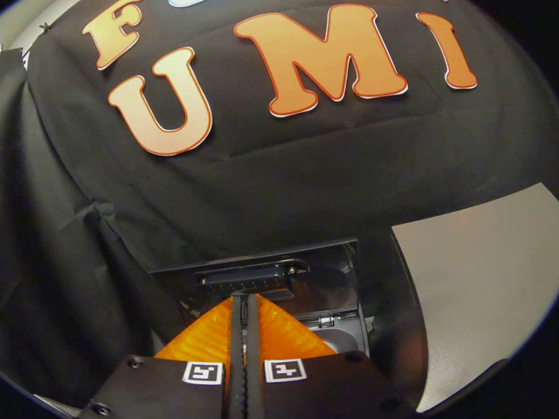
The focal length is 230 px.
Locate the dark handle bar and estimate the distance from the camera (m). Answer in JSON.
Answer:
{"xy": [252, 273], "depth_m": 0.346}

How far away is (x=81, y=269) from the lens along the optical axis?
0.555 m

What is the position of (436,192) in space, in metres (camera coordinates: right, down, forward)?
(0.532, -0.057, 0.627)

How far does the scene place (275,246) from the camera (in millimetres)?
800

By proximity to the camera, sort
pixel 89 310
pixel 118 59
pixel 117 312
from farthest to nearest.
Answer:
pixel 117 312 > pixel 89 310 > pixel 118 59

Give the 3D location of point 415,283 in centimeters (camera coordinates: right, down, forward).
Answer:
(15.1, 9.1, 20.3)

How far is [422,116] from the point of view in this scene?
1.599ft

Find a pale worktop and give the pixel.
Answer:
[486,275]

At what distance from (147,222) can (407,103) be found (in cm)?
96.3

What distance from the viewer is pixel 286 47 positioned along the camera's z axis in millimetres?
406

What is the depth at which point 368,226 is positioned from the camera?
28.50 inches

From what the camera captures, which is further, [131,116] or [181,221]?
[181,221]

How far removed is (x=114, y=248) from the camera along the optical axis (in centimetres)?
70.7

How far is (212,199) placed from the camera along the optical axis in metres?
0.693

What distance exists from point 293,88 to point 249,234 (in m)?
0.543

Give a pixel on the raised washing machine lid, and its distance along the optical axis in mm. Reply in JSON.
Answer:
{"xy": [309, 260], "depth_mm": 343}

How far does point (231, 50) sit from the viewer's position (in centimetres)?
41.2

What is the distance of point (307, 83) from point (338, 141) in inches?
7.39

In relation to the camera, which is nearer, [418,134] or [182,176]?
[418,134]

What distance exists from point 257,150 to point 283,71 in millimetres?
251
